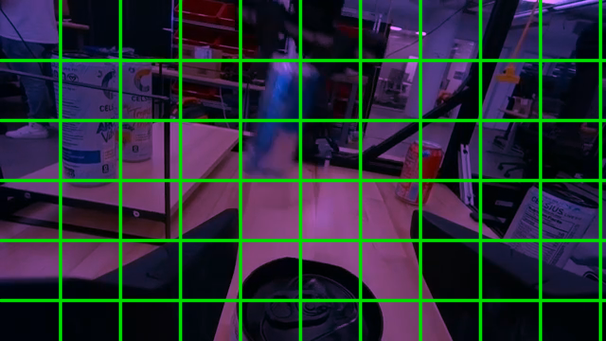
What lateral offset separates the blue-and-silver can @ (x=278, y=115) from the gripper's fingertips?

Estimate: 38 millimetres to the left.

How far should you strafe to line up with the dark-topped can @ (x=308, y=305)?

It comes to 9 millimetres to the left.

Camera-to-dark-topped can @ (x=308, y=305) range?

I'd say 113 millimetres.

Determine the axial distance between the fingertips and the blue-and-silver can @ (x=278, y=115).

Around 225 millimetres forward.

